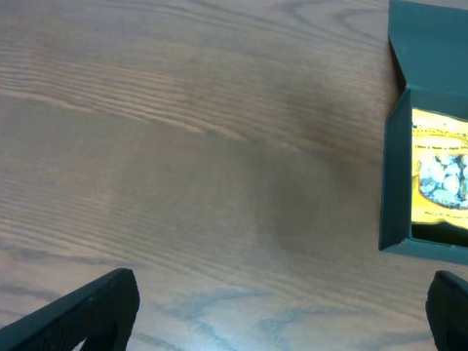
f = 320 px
How far is the box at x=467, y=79 from me, looking through this camera? Report lengths in cm. Use a full sentence.

Relative to the camera, the box sits at a depth of 40.1 centimeters.

Distance and direction, both horizontal and vertical, from the gripper's aim to the box? Report lengths in cm. Use a full sentence.

To face the box head-on, the hand should translate 23.8 centimeters right and 0.6 centimeters up.

